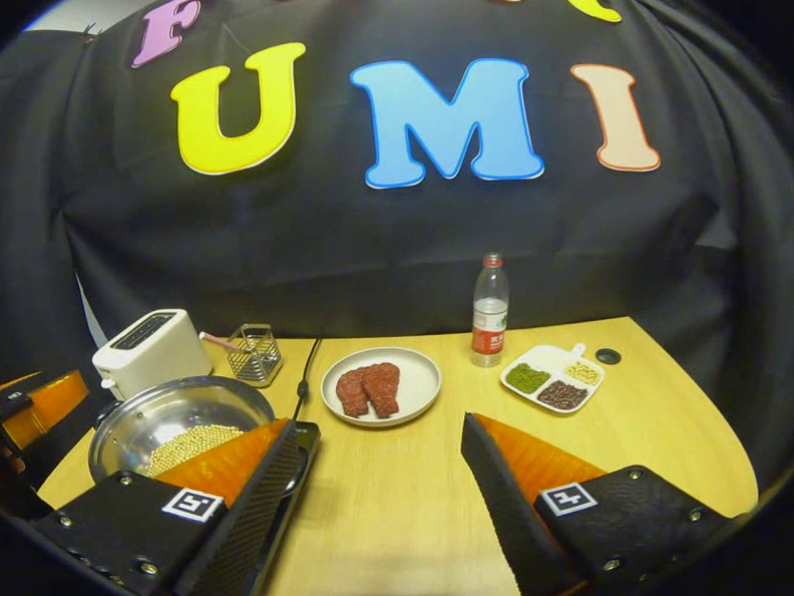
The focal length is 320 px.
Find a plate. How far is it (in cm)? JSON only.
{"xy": [417, 370], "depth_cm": 56.2}
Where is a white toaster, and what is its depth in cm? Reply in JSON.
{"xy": [154, 355], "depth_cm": 43.6}
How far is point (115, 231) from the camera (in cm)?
63.5
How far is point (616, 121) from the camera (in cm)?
43.2
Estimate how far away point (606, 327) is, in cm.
58.2
